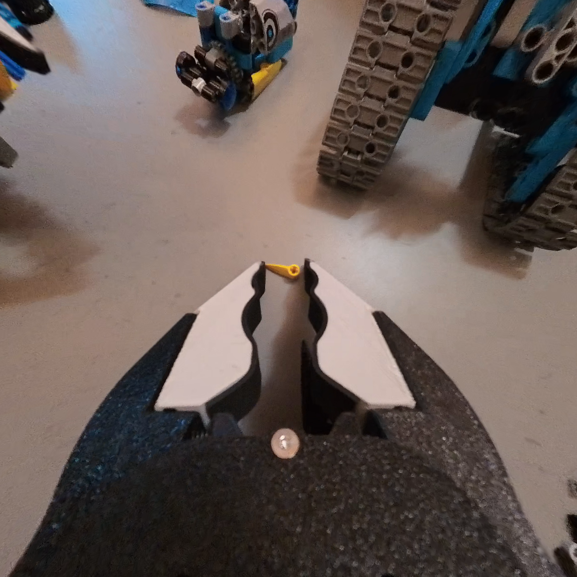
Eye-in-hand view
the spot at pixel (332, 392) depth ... 6.8 cm
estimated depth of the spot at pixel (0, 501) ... 12.1 cm
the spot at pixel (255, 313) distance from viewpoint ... 10.3 cm
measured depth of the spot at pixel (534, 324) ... 15.0 cm
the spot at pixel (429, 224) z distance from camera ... 16.7 cm
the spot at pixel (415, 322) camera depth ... 14.9 cm
